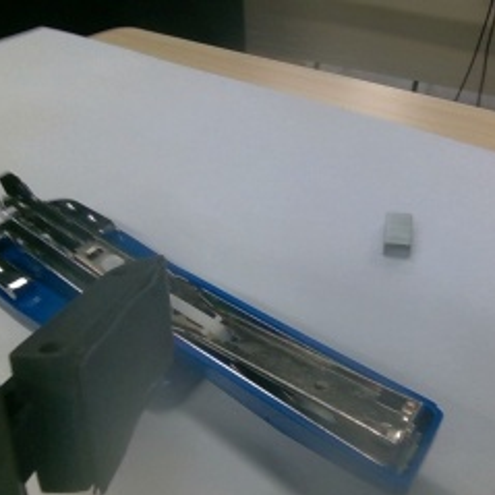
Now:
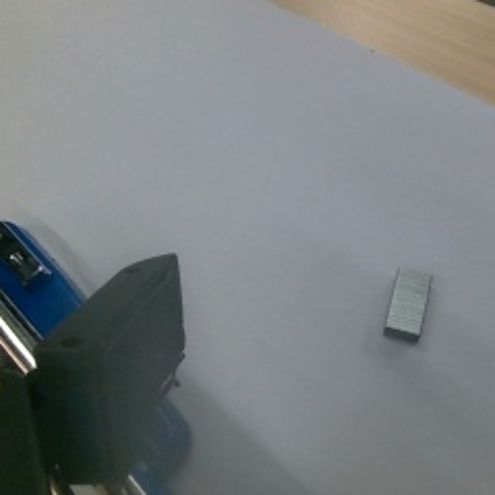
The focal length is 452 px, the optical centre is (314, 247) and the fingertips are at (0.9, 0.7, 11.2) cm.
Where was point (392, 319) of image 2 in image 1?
[388, 238]
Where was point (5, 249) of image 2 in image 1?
[80, 215]
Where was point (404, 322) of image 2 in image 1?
[398, 239]
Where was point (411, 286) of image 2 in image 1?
[399, 222]
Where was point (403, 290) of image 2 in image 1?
[393, 224]
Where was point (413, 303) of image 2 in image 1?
[402, 230]
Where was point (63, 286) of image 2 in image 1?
[127, 238]
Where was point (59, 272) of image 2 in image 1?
[121, 229]
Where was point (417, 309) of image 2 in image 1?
[405, 233]
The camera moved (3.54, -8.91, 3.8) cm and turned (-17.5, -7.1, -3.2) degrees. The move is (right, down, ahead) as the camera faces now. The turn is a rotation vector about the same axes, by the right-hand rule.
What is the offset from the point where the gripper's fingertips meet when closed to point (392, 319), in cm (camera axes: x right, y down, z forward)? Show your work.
In image 1: (388, 238)
Lens distortion: small
With the camera's turn undone = (388, 238) rotated by (17.5, 7.1, 3.2) degrees = (458, 98)
Disparity in y = 98 - 319 = -221 px
Pixels from centre = 98 - 247 = -149 px
Depth = (focal length * move down - pixels from centre * move ahead) / disparity = (452 * (-8.91) - (-149) * 3.8) / (-221) = (-4027.32 - (-566.2)) / (-221) = -3461.12 / (-221) = 15.7 cm
Right of the camera = (x - centre x) * depth / focal length = (392 - 314) * 15.7 / 452 = 2.7 cm
Down from the camera = (y - centre y) * depth / focal length = (319 - 247) * 15.7 / 452 = 2.5 cm
Offset = (right, down, depth) - fingertips = (2.7, 2.5, 15.7) - (0.9, 0.7, 11.2) = (1.8, 1.8, 4.5) cm
Is that point where the fingertips would close? no
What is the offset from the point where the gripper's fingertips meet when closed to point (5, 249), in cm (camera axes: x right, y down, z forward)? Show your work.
In image 1: (80, 215)
Lens distortion: small
With the camera's turn undone = (80, 215) rotated by (17.5, 7.1, 3.2) degrees = (139, 62)
Disparity in y = 62 - 249 = -187 px
Pixels from centre = 62 - 247 = -185 px
Depth = (focal length * move down - pixels from centre * move ahead) / disparity = (452 * (-8.91) - (-185) * 3.8) / (-187) = (-4027.32 - (-703)) / (-187) = -3324.32 / (-187) = 17.8 cm
Right of the camera = (x - centre x) * depth / focal length = (5 - 314) * 17.8 / 452 = -12.2 cm
Down from the camera = (y - centre y) * depth / focal length = (249 - 247) * 17.8 / 452 = 0.1 cm
Offset = (right, down, depth) - fingertips = (-12.2, 0.1, 17.8) - (0.9, 0.7, 11.2) = (-13.1, -0.6, 6.6) cm
Is that point where the fingertips would close? no
